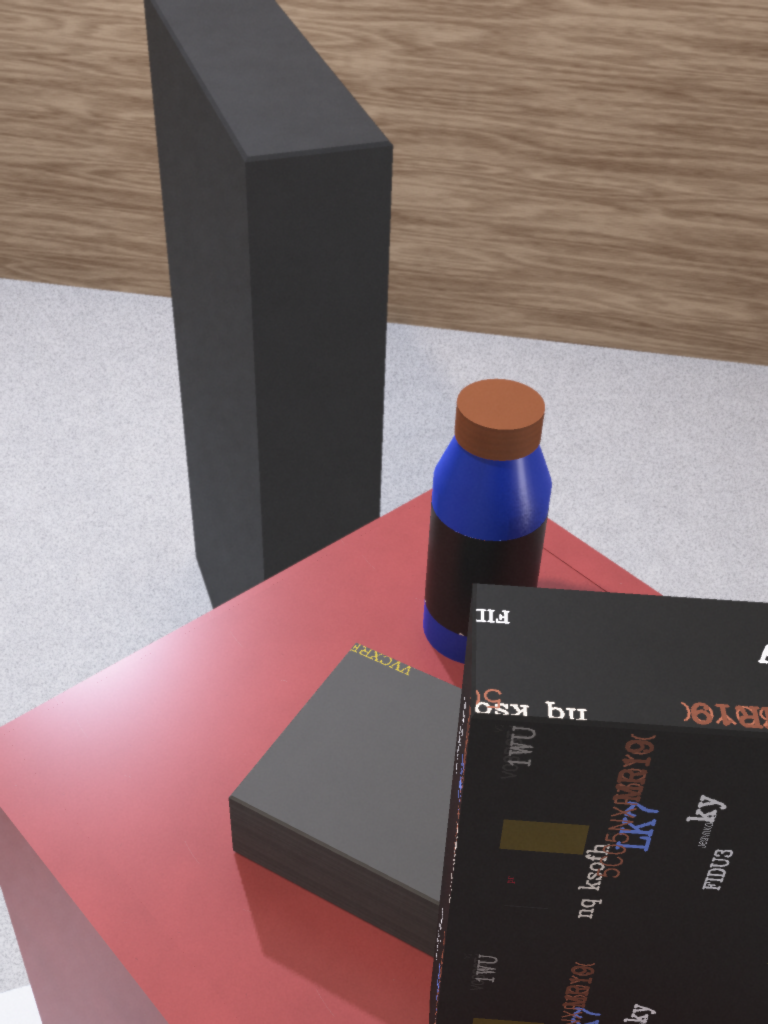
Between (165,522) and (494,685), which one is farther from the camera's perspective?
(165,522)

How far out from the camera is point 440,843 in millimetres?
372

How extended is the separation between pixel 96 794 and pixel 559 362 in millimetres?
2564

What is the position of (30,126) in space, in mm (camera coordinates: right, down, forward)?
(-816, -890, 2831)

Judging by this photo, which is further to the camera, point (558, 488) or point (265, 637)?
point (558, 488)

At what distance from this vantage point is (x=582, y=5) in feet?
8.07

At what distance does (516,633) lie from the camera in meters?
0.25

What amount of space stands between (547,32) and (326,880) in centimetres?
241.3

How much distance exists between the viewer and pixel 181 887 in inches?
15.42

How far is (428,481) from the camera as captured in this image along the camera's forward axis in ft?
8.30

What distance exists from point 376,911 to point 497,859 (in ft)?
0.43

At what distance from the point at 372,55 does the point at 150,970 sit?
2.48 meters

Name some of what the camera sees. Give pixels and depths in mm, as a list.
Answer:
- bottle (485,506): 420 mm

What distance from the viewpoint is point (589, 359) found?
2904 mm

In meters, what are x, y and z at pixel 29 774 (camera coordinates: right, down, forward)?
(-0.122, 0.091, 0.423)

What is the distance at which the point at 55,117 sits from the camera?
2.81m

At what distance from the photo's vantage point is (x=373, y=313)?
1412mm
